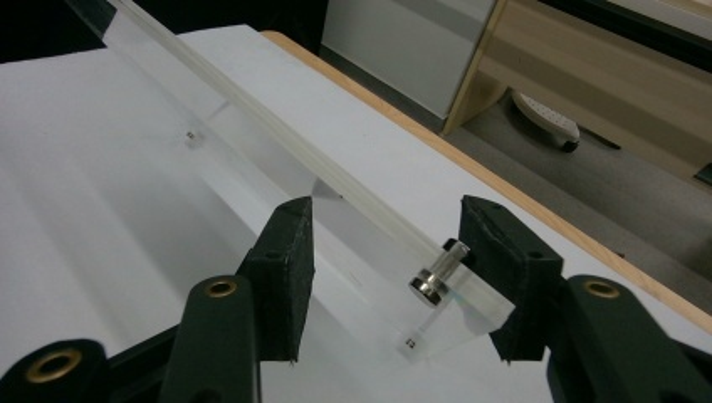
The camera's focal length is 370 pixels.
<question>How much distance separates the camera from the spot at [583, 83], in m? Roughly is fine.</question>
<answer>about 1.2m</answer>
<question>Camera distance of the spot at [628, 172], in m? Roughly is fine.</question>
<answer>about 1.7m</answer>
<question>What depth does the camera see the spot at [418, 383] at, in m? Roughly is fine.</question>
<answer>about 0.3m</answer>
